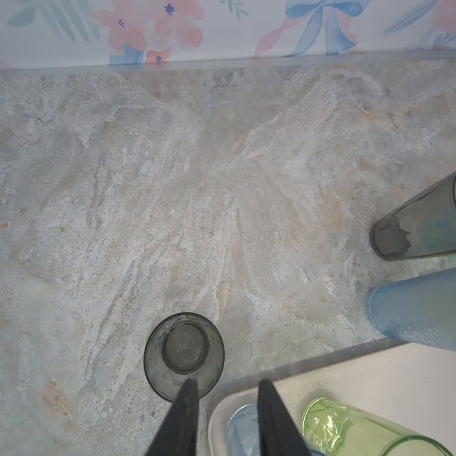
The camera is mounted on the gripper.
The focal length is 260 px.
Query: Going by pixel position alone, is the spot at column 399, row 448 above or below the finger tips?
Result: below
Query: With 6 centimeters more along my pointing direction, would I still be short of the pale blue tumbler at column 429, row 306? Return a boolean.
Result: true
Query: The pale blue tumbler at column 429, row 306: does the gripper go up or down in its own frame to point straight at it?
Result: down
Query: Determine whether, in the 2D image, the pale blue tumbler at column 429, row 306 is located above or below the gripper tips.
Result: above
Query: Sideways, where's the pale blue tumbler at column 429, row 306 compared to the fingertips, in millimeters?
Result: 197 millimeters to the right
